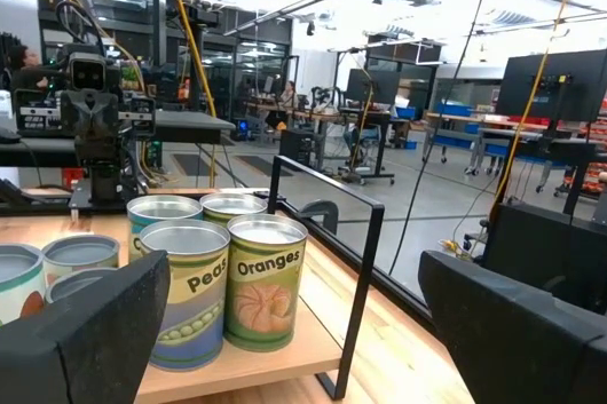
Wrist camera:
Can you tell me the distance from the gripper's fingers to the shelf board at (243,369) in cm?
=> Around 21.7 cm
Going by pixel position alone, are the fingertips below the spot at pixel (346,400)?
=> No
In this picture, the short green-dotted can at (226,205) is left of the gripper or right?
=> Left
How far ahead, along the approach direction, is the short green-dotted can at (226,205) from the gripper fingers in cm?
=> Around 25.3 cm
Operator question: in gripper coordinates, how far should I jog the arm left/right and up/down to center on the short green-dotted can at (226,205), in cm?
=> Left by 5.1 cm, down by 8.0 cm
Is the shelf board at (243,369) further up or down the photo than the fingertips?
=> Down
